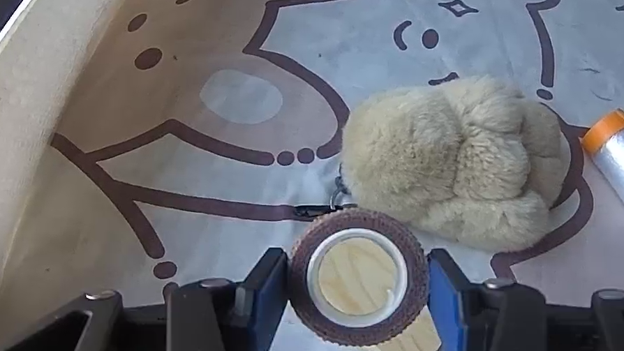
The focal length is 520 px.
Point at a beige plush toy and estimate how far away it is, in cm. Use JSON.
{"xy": [469, 161], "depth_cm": 29.8}
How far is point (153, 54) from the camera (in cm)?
40.8
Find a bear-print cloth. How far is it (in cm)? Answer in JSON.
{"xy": [205, 114], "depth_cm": 37.8}
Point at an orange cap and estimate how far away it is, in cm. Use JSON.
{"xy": [616, 120], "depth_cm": 35.8}
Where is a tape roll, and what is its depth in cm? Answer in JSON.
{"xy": [357, 269], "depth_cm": 14.1}
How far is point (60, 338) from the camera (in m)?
0.077
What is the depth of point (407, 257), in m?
0.141
